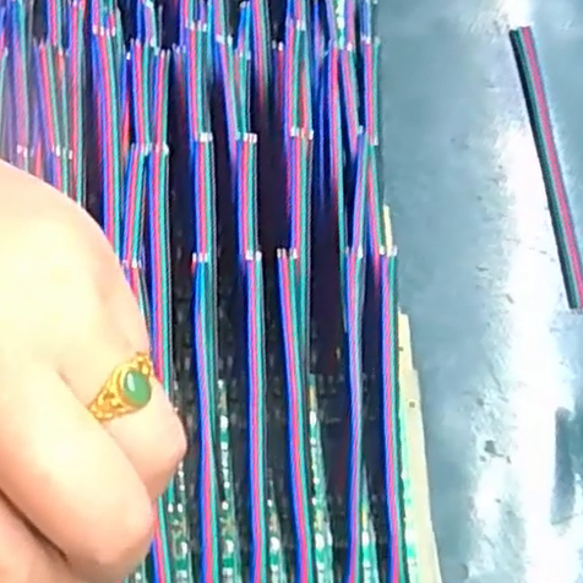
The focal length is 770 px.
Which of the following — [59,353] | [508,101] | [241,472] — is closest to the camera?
[59,353]

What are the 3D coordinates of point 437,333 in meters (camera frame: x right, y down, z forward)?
(0.046, 0.013, 0.243)

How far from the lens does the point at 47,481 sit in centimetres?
13.8

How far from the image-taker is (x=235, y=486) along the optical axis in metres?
0.206

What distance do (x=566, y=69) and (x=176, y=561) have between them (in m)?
0.201

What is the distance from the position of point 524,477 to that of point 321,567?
7.3 centimetres

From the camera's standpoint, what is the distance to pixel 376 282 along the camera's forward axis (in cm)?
20.6

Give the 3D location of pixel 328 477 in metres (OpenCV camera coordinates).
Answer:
(0.010, 0.051, 0.207)

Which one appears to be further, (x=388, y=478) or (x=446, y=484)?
(x=446, y=484)

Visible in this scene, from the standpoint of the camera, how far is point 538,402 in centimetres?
23.9

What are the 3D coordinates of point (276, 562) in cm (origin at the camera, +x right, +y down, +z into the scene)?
(-0.4, 7.2, 20.2)

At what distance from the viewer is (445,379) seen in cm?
24.1

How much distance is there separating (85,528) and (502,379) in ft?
0.474

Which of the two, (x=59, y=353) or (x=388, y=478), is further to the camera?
(x=388, y=478)

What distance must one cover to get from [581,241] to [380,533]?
0.114 metres

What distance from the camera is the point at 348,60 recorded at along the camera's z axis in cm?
22.7

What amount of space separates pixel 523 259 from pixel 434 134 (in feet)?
0.162

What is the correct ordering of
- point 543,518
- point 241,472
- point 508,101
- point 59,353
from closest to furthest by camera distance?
point 59,353 < point 241,472 < point 543,518 < point 508,101

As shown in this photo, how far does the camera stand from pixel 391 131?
0.252m

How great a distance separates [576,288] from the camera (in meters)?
0.246

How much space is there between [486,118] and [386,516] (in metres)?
0.133

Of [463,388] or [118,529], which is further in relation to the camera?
[463,388]

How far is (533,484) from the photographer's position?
0.770ft
